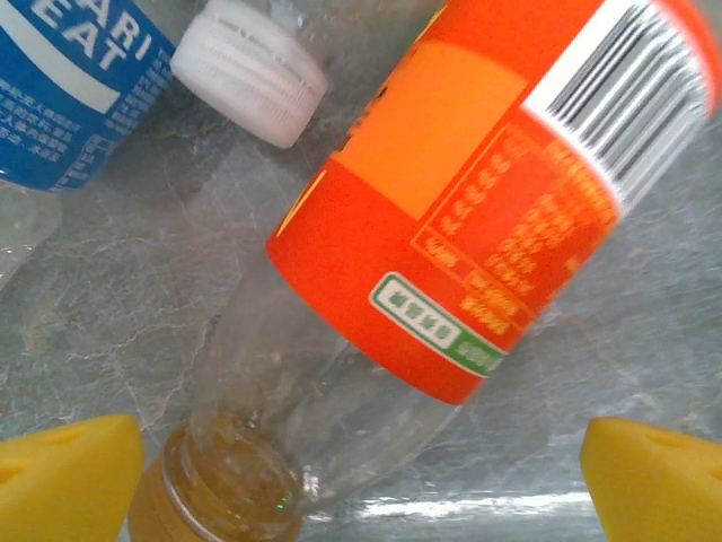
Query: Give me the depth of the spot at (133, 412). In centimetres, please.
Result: 13.7 centimetres
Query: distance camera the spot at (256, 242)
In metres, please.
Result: 0.134 metres
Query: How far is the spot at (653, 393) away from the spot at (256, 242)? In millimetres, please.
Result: 128 millimetres
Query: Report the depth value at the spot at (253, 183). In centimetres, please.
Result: 13.3 centimetres
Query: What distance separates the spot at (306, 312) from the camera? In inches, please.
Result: 3.1 inches
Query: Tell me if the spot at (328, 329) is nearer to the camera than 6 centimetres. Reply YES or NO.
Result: NO
